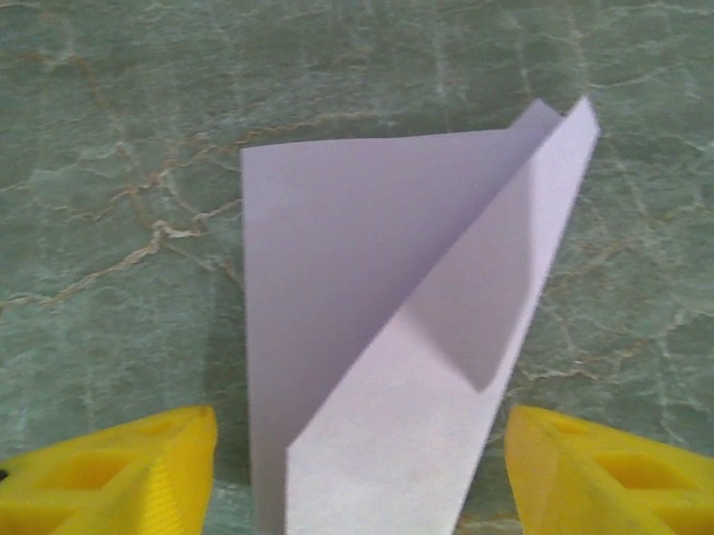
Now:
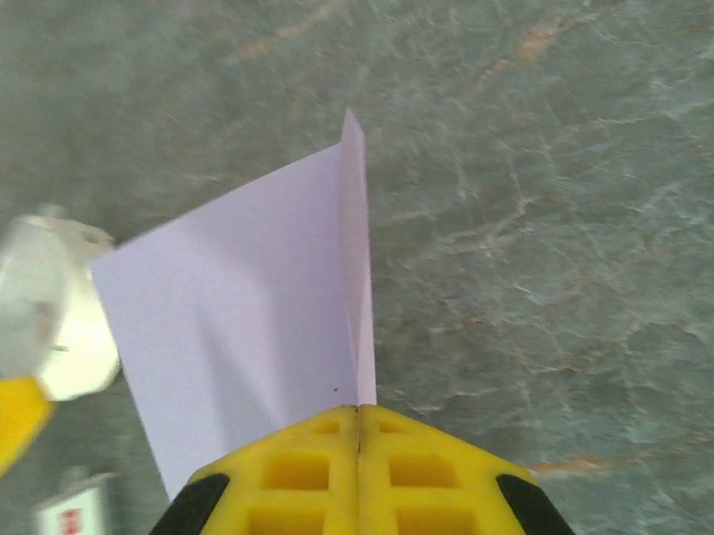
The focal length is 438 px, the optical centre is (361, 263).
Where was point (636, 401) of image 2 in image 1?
[670, 426]
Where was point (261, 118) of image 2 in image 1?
out of view
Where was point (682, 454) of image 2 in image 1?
out of view
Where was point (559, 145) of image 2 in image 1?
[596, 35]
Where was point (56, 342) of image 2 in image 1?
out of view
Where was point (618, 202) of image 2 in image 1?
[673, 134]
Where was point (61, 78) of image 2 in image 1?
out of view
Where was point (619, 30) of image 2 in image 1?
out of view
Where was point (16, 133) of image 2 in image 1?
out of view
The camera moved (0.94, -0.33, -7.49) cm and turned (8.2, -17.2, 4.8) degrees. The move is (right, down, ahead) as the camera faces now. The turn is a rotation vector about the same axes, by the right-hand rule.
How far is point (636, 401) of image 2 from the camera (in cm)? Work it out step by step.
In image 1: (670, 426)
Lens distortion: small
Without the rotation = (670, 426) rotated by (-8.2, 17.2, -4.8) degrees = (997, 533)
Shift in x = 997 - 636 = 361 px
Pixels from centre = 997 - 361 = 636 px
Depth = (focal length * move right - pixels from centre * move ahead) / shift = (438 * 0.94 - 636 * (-7.49)) / 361 = (411.72 - (-4763.64)) / 361 = 5175.36 / 361 = 14.3 cm
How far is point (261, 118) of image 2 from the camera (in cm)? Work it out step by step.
In image 1: out of view, so can't triangulate
Estimated depth ≈ 24.9 cm
